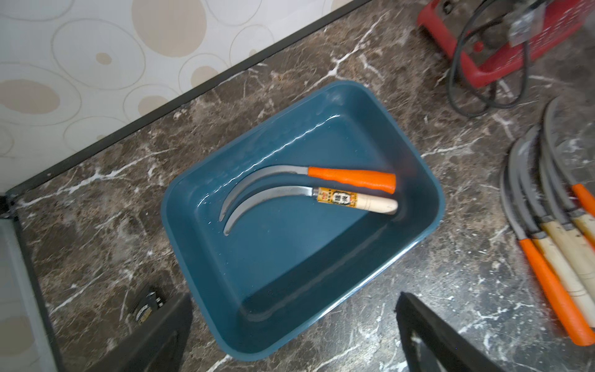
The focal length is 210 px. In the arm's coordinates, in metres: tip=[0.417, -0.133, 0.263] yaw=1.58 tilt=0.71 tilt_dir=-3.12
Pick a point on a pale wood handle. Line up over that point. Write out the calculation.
Pale wood handle: at (360, 202)
Spot straight below the gripper: (297, 259)
Error right in the picture ≈ 0.101 m
Error up in the picture ≈ 0.081 m
Picture right, in the arm's axes = (cos(yaw), sin(yaw)) = (cos(1.58), sin(1.58)) = (-0.009, 1.000)
Picture up, in the arm's axes = (-sin(yaw), cos(yaw)) = (-1.000, -0.009)
Move = error right × picture right + error up × picture up = 0.101 × (-0.009, 1.000) + 0.081 × (-1.000, -0.009) = (-0.082, 0.100) m
Target = tip + move = (0.417, -0.133) + (-0.082, 0.100) = (0.335, -0.033) m
Distance to move = √((-0.082)² + 0.100²) = 0.129 m
Lined up before the move (within 0.02 m)? 0.129 ≥ 0.02, so no
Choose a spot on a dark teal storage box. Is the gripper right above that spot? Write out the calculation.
Dark teal storage box: at (289, 273)
Spot straight below the gripper: (297, 259)
Error right in the picture ≈ -0.011 m
Error up in the picture ≈ -0.020 m
Picture right, in the arm's axes = (cos(yaw), sin(yaw)) = (cos(1.58), sin(1.58)) = (-0.009, 1.000)
Picture up, in the arm's axes = (-sin(yaw), cos(yaw)) = (-1.000, -0.009)
Move = error right × picture right + error up × picture up = -0.011 × (-0.009, 1.000) + (-0.020) × (-1.000, -0.009) = (0.020, -0.011) m
Target = tip + move = (0.417, -0.133) + (0.020, -0.011) = (0.437, -0.144) m
Distance to move = √(0.020² + (-0.011)²) = 0.023 m
Lined up (within 0.02 m)? 0.023 ≥ 0.02, so no
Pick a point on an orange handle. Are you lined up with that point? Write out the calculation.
Orange handle: at (351, 178)
Spot straight below the gripper: (297, 259)
Error right in the picture ≈ 0.090 m
Error up in the picture ≈ 0.120 m
Picture right, in the arm's axes = (cos(yaw), sin(yaw)) = (cos(1.58), sin(1.58)) = (-0.009, 1.000)
Picture up, in the arm's axes = (-sin(yaw), cos(yaw)) = (-1.000, -0.009)
Move = error right × picture right + error up × picture up = 0.090 × (-0.009, 1.000) + 0.120 × (-1.000, -0.009) = (-0.121, 0.089) m
Target = tip + move = (0.417, -0.133) + (-0.121, 0.089) = (0.296, -0.044) m
Distance to move = √((-0.121)² + 0.089²) = 0.150 m
Lined up (within 0.02 m)? 0.150 ≥ 0.02, so no
